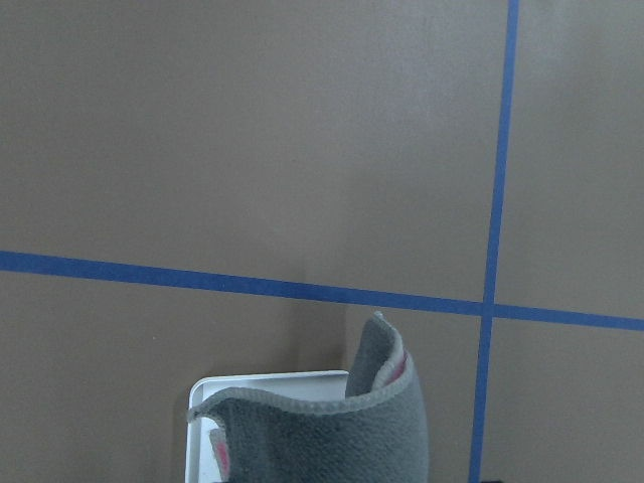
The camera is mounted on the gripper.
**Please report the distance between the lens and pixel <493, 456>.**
About 35.0 centimetres.

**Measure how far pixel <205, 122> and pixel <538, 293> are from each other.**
About 28.1 centimetres.

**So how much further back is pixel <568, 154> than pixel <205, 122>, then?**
About 10.7 centimetres.

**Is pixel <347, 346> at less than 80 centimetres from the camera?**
Yes.

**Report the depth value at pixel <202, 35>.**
About 28.0 centimetres.

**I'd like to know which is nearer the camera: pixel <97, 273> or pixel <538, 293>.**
Pixel <97, 273>.

